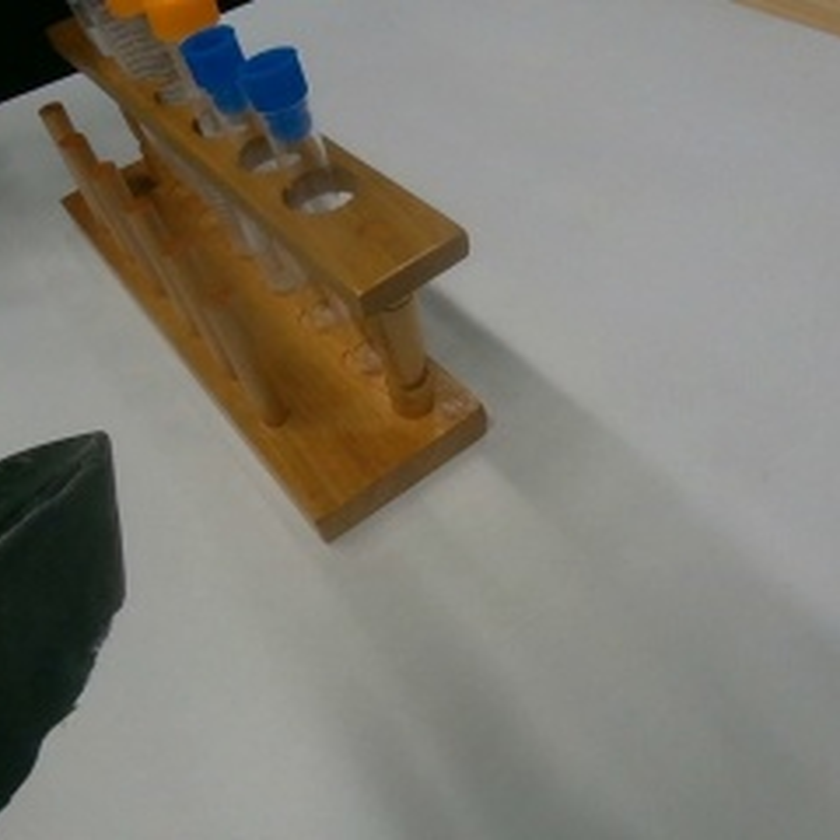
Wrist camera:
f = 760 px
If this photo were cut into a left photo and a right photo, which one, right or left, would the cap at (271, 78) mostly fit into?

left

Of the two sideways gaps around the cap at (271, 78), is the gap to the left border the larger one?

no

